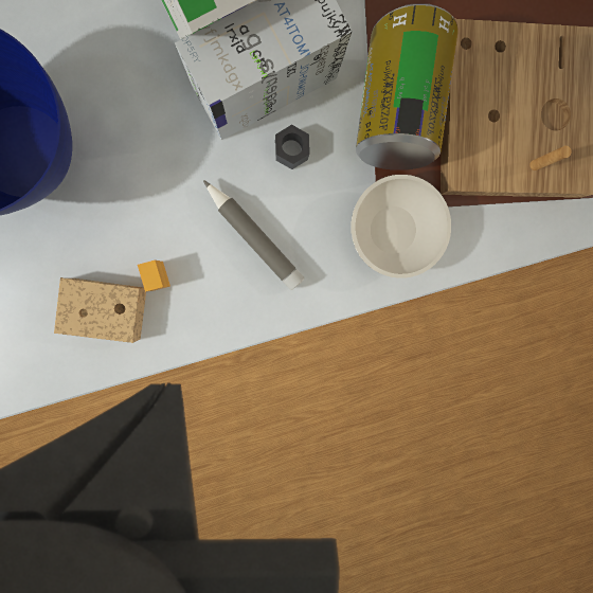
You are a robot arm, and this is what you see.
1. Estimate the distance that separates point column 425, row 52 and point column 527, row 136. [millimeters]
151
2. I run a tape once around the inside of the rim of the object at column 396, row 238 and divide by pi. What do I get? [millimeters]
90
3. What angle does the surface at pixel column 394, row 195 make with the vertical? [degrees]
54
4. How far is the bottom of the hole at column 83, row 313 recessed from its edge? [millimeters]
4
